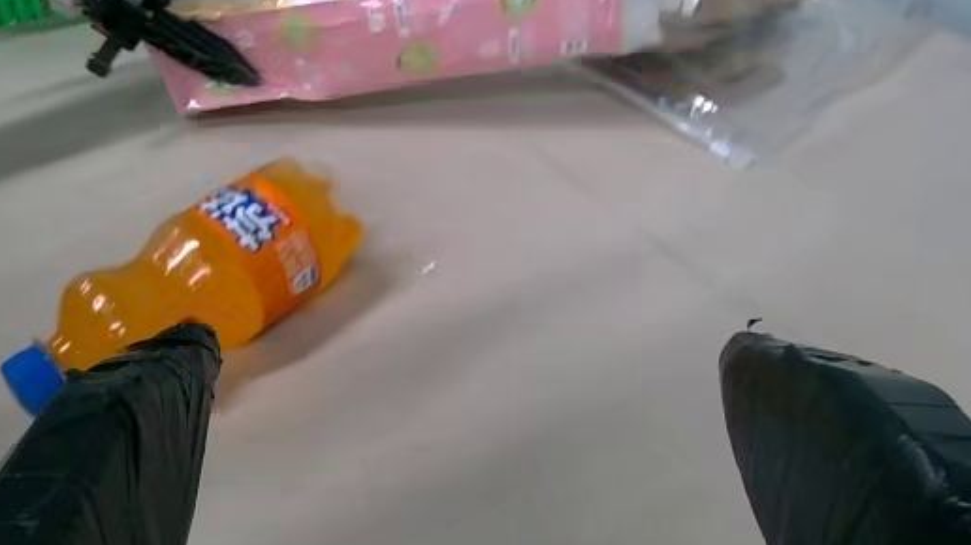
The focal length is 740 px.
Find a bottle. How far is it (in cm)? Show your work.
Pixel: (243, 256)
Edge pixels: (19, 400), (334, 200)
Span in the image = sqrt((334 - 19)^2 + (400 - 200)^2) = 373 px
True span: about 14.4 cm
Depth = focal length * true span / span in the image = 740 * 14.4 / 373 = 28.6 cm
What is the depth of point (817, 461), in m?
0.077
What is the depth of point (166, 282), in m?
0.282
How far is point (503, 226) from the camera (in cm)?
37.4
